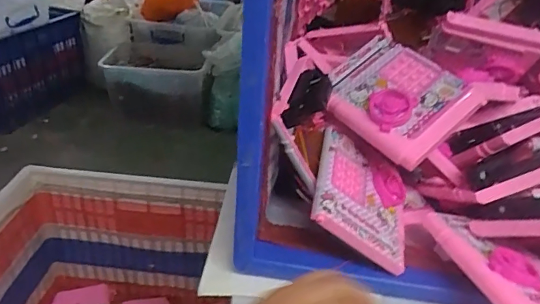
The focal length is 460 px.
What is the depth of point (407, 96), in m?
0.546
